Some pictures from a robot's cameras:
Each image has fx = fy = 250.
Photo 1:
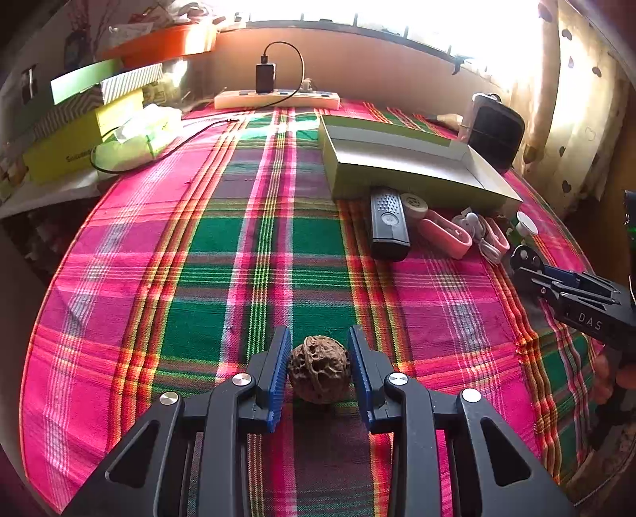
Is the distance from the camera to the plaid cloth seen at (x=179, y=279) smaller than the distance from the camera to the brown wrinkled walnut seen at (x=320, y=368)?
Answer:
No
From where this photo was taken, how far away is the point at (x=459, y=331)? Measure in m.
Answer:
Estimated at 0.141 m.
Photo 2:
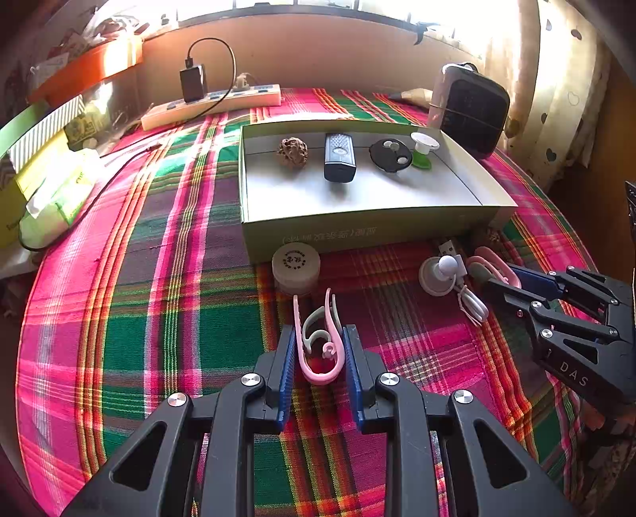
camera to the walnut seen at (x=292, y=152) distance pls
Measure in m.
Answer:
Around 0.197 m.
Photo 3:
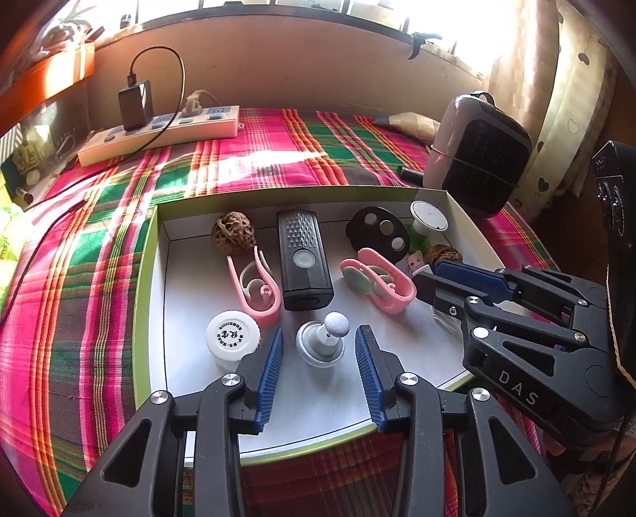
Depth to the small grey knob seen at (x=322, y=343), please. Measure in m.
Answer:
The depth is 0.112 m.
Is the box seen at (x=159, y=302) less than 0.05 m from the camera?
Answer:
No
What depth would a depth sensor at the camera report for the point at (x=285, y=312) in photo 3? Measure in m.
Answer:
Around 0.141 m.
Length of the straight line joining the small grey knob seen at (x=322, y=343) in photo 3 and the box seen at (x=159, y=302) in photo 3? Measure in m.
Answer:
I get 0.095 m.
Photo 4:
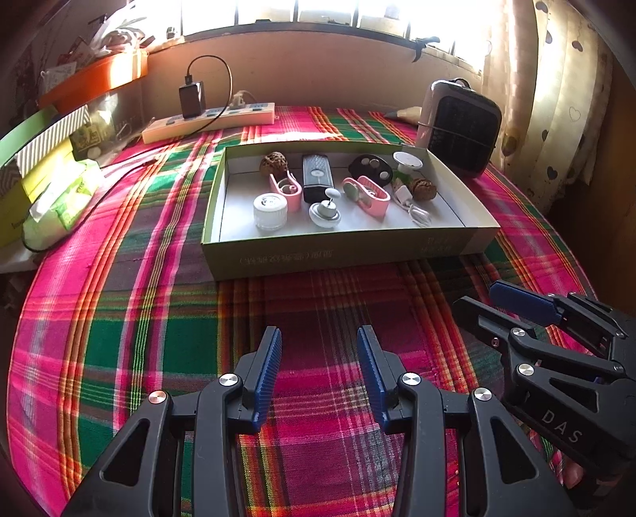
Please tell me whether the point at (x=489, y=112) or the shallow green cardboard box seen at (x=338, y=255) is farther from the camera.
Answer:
The point at (x=489, y=112) is the more distant one.
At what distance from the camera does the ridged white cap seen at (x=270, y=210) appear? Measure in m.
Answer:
Its depth is about 0.178 m.
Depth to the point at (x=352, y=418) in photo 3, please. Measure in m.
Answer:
It's about 0.110 m away.
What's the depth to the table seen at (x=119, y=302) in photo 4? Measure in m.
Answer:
The table seen at (x=119, y=302) in photo 4 sits about 0.140 m away.
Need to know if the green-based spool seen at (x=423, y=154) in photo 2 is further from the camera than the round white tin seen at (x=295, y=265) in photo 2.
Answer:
Yes
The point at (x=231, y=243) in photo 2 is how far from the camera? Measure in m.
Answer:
The point at (x=231, y=243) in photo 2 sits about 0.163 m away.
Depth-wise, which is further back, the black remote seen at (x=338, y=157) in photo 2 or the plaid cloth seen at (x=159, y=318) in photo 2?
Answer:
The black remote.
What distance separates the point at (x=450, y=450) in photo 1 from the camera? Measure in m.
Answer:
The camera is 0.055 m from the point at (x=450, y=450) in photo 1.
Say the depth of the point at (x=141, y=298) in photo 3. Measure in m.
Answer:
The point at (x=141, y=298) in photo 3 sits about 0.095 m away.
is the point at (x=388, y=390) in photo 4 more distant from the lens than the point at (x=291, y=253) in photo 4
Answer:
No
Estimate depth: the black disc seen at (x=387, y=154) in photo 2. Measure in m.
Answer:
About 0.220 m from the camera.
